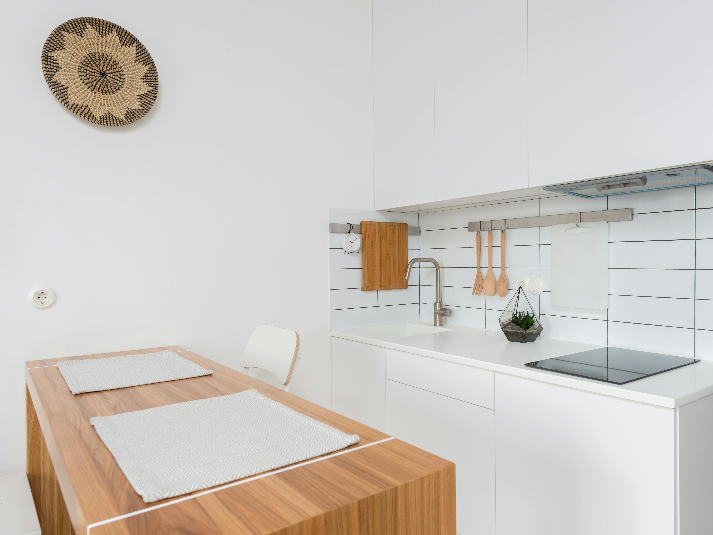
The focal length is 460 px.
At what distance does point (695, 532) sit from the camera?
1.28m

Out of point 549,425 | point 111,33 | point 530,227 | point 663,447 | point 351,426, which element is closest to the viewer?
point 351,426

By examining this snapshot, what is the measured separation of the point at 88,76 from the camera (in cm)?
173

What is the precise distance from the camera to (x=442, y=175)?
85.0 inches

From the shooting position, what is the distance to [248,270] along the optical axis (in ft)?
7.11

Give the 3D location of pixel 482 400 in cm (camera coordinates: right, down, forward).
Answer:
(46, 49, 171)

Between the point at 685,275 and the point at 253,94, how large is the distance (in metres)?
1.96

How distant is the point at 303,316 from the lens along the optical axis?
2348 mm

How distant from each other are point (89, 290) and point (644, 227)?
2152mm

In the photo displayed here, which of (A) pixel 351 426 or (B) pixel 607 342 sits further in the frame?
(B) pixel 607 342

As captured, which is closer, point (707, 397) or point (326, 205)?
point (707, 397)

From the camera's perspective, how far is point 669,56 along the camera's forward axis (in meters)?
1.38

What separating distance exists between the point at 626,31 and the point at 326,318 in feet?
5.72

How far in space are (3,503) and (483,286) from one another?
6.81ft

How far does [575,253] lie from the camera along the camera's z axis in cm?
198

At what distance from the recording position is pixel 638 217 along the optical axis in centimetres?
180

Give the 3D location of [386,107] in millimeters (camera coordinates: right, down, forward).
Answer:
(164, -869, 2514)

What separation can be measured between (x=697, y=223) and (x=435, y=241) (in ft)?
4.25

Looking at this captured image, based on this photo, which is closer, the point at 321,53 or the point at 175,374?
the point at 175,374

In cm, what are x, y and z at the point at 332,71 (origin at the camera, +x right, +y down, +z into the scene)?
(-13, -104, 246)

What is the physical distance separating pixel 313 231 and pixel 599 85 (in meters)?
1.40

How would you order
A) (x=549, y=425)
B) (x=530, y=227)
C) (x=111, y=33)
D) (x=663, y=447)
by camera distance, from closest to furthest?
(x=663, y=447), (x=549, y=425), (x=111, y=33), (x=530, y=227)

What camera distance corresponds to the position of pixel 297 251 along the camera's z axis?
233 centimetres
